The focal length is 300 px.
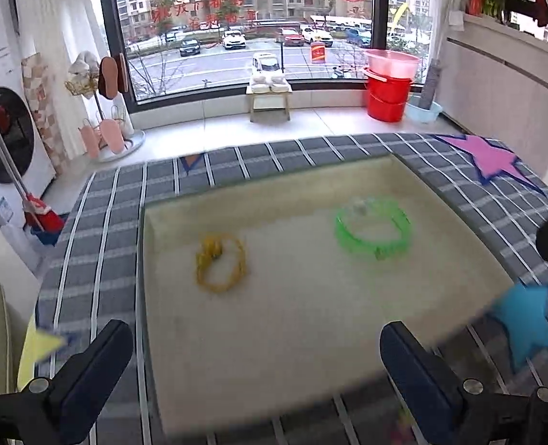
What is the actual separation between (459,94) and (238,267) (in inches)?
83.60

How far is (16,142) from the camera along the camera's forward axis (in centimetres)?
103.5

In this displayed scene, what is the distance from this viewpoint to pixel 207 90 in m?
1.800

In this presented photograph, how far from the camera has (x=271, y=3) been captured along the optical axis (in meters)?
1.523

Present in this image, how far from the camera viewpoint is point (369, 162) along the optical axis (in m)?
0.325

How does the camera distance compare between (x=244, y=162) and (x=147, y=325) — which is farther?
(x=244, y=162)

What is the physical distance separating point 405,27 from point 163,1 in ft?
5.425

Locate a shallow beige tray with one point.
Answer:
(175,341)

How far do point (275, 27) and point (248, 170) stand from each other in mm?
1759

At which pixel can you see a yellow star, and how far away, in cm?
[35, 350], 17.9 cm

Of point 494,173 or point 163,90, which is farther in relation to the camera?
point 163,90

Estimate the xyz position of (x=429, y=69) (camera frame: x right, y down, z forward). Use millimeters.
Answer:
(1129, -1102, 1715)

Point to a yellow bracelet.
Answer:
[219, 263]

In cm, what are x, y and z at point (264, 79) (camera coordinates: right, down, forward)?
(-4.9, -90.0, 171.1)

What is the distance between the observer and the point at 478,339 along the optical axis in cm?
18.8

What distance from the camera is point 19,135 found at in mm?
1064

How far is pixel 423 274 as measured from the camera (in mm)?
239

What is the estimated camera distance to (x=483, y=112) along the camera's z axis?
1456 millimetres

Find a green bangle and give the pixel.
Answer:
[373, 227]

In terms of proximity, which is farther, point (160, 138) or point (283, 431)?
point (160, 138)

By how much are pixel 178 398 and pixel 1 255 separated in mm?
975
